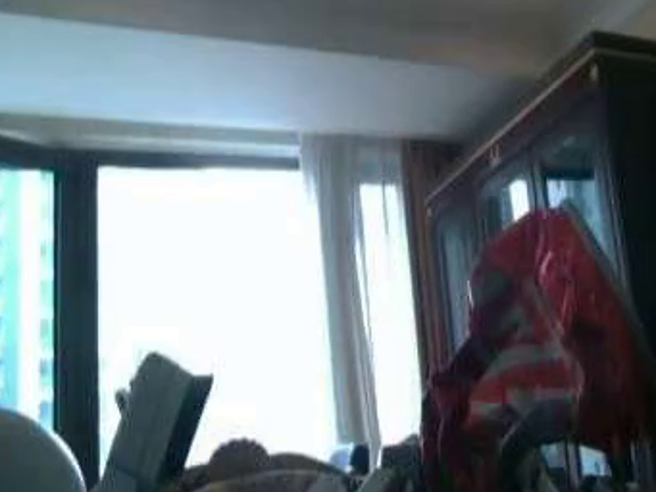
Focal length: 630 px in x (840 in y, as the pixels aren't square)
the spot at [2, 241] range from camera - 355.8 centimetres
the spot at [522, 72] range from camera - 312.2 centimetres
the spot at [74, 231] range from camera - 366.8 centimetres
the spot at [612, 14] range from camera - 281.1 centimetres
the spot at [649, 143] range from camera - 231.4 centimetres
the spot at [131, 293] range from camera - 370.1 centimetres
